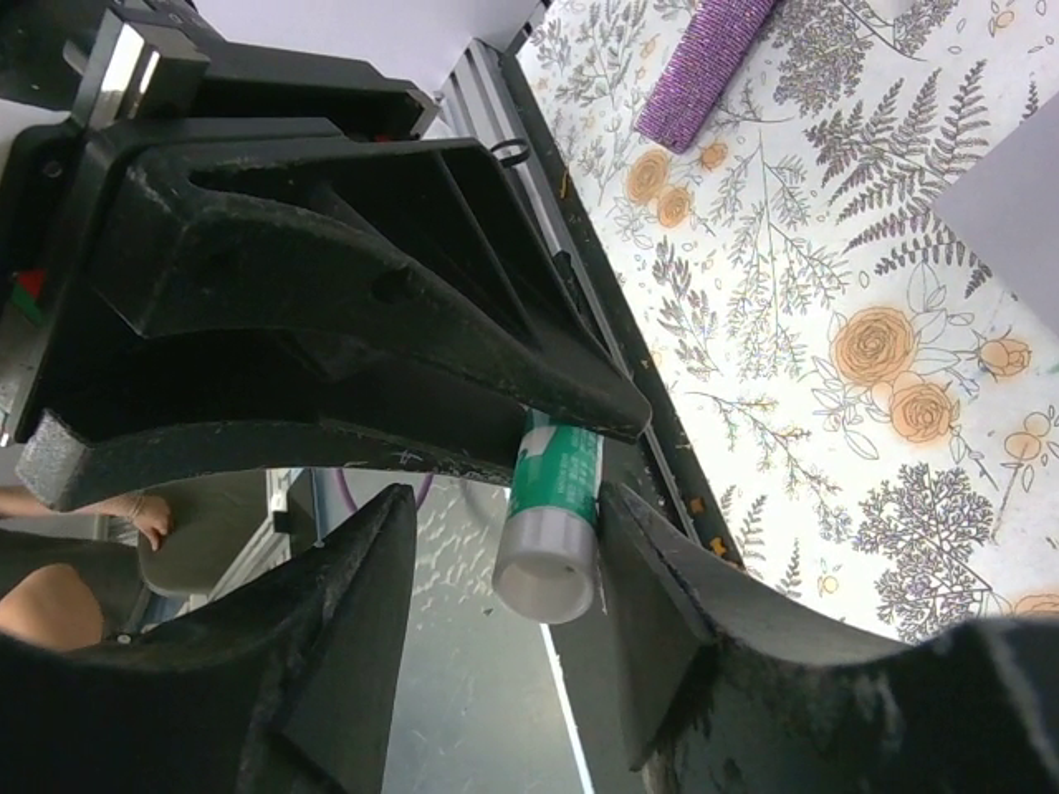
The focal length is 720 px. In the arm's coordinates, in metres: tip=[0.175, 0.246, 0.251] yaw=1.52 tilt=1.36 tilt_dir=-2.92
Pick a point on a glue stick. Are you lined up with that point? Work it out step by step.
Glue stick: at (545, 566)
Going straight down, the gripper lands at: (505, 492)
Error right in the image: about 0.014 m
Error up in the image: about -0.017 m
Image right, in the arm's axes = (cos(yaw), sin(yaw)) = (cos(1.52), sin(1.52)) = (0.051, 0.999)
Image up, in the arm's axes = (-sin(yaw), cos(yaw)) = (-0.999, 0.051)
Move = error right * image right + error up * image up = 0.014 * (0.051, 0.999) + (-0.017) * (-0.999, 0.051) = (0.018, 0.013) m
New position = tip + move = (0.175, 0.246) + (0.018, 0.013) = (0.193, 0.259) m
Distance to move = sqrt(0.018^2 + 0.013^2) = 0.022 m
Lined up (within 0.02 m)? 0.022 >= 0.02, so no
